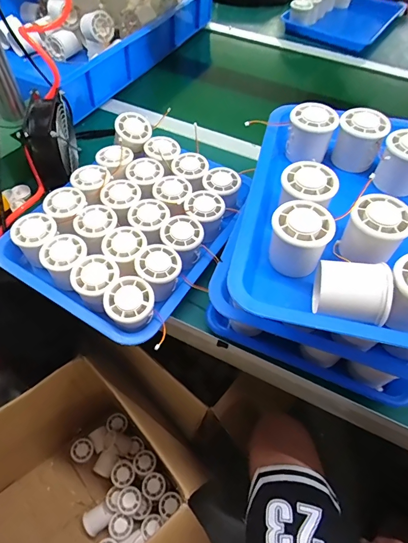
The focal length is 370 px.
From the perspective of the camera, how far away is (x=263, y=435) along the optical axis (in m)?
0.671

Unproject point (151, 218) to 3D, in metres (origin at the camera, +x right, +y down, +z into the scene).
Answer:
(-0.072, -0.073, 0.499)

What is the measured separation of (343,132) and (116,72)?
20.17 inches

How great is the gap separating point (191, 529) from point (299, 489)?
221 millimetres

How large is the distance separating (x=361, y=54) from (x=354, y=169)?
0.669 meters

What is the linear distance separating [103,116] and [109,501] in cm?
90.3

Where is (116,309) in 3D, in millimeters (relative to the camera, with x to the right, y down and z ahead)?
(-100, 44, 419)

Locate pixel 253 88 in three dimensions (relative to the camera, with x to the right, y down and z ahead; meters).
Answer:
(0.125, -0.458, 0.916)

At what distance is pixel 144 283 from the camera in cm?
43.3

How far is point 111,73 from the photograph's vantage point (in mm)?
723

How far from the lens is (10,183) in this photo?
0.585 meters

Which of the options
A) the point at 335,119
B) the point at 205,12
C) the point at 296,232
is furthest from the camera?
the point at 205,12

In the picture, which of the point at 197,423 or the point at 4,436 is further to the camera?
the point at 4,436

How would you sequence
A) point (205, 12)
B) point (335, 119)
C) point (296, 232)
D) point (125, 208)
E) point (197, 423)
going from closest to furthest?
1. point (296, 232)
2. point (335, 119)
3. point (125, 208)
4. point (197, 423)
5. point (205, 12)

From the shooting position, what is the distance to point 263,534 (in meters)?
0.519

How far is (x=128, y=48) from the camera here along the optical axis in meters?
0.719

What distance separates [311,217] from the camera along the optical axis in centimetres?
34.0

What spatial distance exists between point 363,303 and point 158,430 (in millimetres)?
557

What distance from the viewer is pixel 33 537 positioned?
89.0 centimetres

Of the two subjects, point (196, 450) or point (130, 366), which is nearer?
point (130, 366)

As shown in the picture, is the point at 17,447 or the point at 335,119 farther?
the point at 17,447

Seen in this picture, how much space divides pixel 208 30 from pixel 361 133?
0.754 meters

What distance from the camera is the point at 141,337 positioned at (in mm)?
427
